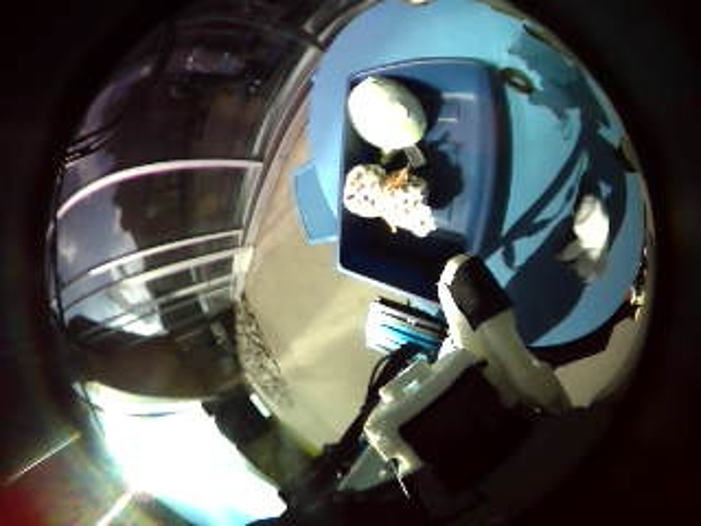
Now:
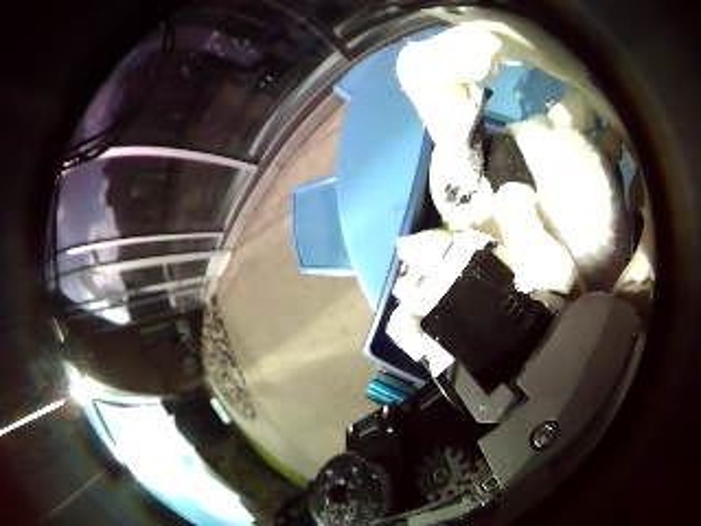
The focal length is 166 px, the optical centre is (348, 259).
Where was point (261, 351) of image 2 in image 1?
[291, 336]
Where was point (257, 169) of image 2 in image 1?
[263, 166]
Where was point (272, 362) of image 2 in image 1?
[302, 345]
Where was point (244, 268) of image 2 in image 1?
[265, 259]
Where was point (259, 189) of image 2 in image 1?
[269, 183]
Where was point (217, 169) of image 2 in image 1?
[227, 172]
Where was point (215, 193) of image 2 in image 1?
[229, 194]
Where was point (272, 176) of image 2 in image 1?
[279, 169]
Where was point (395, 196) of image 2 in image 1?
hidden
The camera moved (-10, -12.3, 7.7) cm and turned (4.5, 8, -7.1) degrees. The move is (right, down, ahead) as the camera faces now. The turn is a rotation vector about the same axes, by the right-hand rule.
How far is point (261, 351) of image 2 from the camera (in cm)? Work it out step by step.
Same point in image 1: (291, 336)
Lens distortion: too large to triangulate
Depth by eye: about 228.3 cm
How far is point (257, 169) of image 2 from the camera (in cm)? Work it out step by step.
Same point in image 1: (263, 166)
Lens distortion: too large to triangulate
Depth by eye: about 130.3 cm
